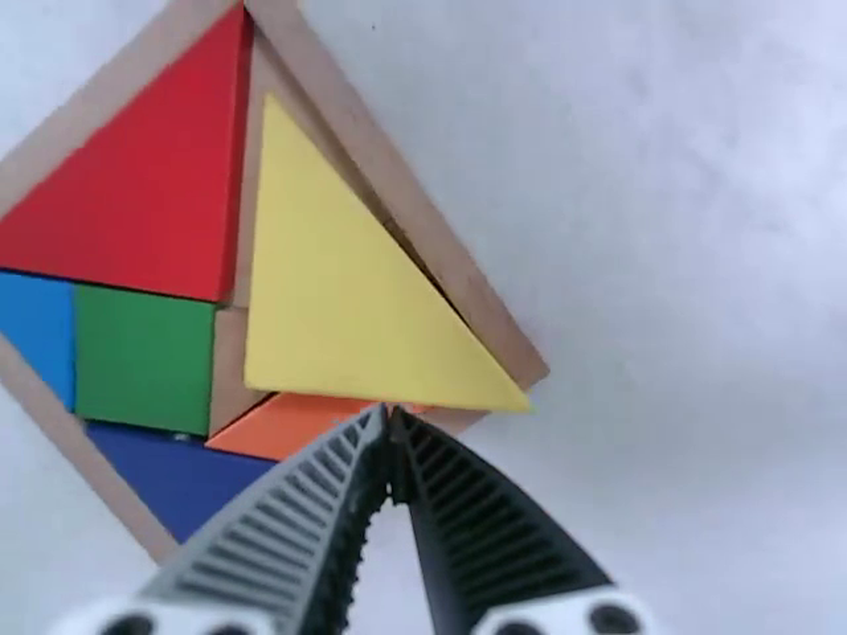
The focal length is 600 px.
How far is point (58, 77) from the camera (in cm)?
14.7
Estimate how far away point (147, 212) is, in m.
0.146
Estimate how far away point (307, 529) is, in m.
0.091
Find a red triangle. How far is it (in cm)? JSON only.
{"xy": [146, 185], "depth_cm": 14.5}
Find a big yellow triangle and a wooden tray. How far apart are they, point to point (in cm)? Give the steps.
Big yellow triangle: at (344, 290), depth ≈ 14.8 cm
Wooden tray: at (397, 199), depth ≈ 14.5 cm
Gap in the image plane ≈ 2.6 cm
Depth gap = 14.8 - 14.5 = 0.3 cm
Straight-line distance = sqrt(gap in the image plane^2 + depth gap^2) = sqrt(2.6^2 + 0.3^2) = 2.6 cm
